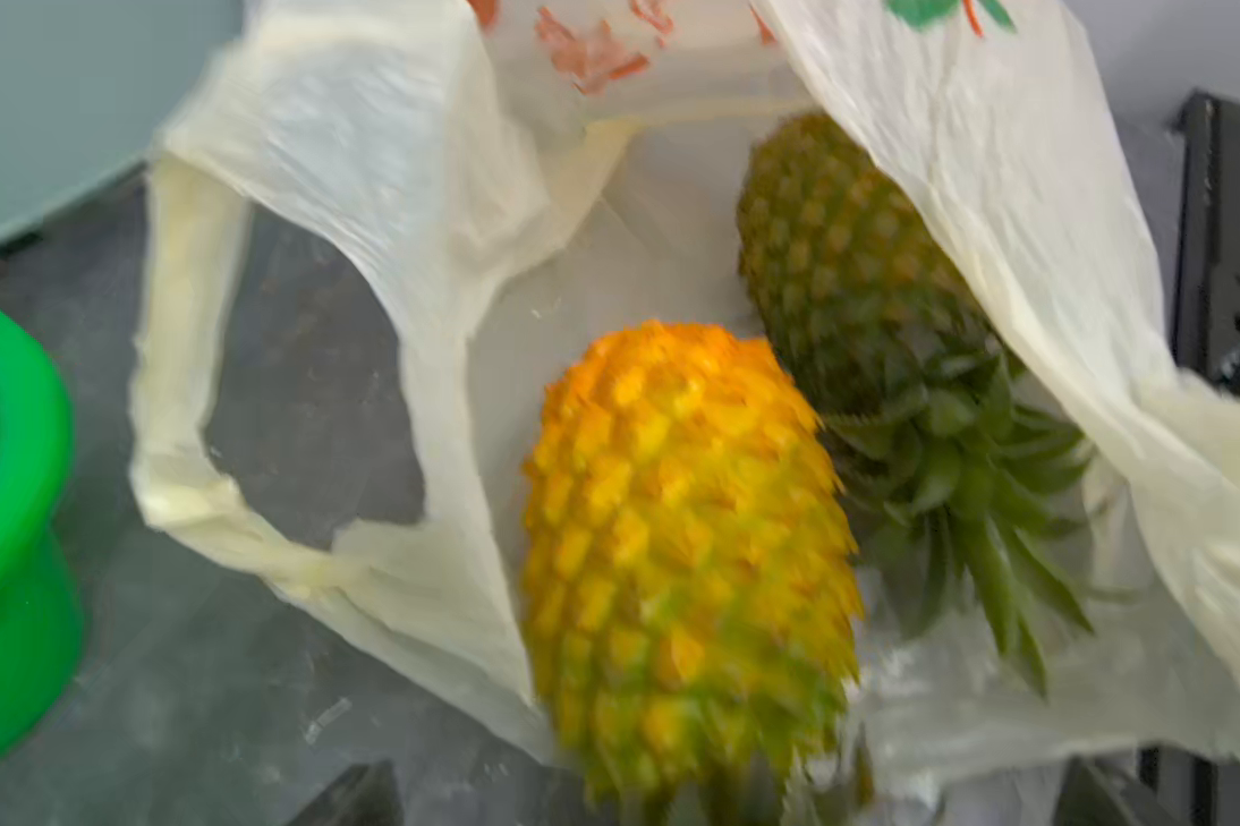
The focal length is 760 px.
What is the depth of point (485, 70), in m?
0.177
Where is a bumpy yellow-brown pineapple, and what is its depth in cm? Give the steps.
Position in the image: (690, 596)
Opposite edges: (638, 328), (724, 776)
Apparent size = √((724 - 638)² + (776 - 328)²) = 456 px
Actual size ≈ 11.7 cm
Distance from the camera = focal length · actual size / apparent size = 760 · 11.7 / 456 = 19.5 cm
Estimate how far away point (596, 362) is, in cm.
23.0
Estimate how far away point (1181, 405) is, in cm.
14.8
